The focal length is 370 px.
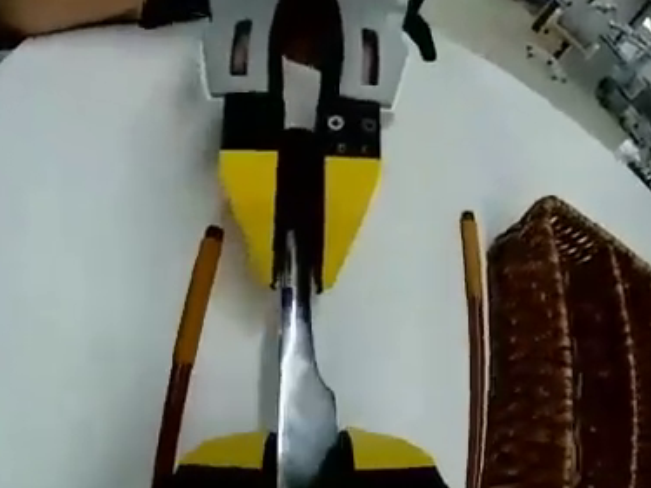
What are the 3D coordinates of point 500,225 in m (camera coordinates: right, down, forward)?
(0.123, -0.014, 0.238)

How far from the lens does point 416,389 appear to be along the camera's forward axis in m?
0.160

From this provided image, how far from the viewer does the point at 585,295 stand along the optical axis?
0.209m

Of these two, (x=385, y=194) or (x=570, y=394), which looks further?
(x=385, y=194)

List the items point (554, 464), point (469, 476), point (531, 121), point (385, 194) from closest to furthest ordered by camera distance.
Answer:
point (554, 464)
point (469, 476)
point (385, 194)
point (531, 121)

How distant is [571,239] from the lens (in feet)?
0.671

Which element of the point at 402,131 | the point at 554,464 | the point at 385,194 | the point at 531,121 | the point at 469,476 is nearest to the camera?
the point at 554,464

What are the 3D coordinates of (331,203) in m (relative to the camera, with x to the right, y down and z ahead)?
(0.002, -0.014, 0.125)

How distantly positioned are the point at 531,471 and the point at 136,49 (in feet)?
1.110

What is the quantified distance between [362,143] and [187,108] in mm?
126

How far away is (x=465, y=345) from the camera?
7.16 inches

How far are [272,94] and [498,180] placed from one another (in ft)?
0.691

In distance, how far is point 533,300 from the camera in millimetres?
162

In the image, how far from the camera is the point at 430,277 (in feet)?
0.641

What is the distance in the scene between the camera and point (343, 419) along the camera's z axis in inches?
5.60

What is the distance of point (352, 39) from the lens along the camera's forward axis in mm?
127

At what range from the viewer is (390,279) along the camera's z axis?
0.608 feet

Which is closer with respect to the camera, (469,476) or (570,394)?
(570,394)

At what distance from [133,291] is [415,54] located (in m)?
0.331

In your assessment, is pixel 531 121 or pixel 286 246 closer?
pixel 286 246

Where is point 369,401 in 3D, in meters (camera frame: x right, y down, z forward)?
(0.020, 0.069, 0.150)

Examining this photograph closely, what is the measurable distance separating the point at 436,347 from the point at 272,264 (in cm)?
10.1

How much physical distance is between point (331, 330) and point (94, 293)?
10.5cm
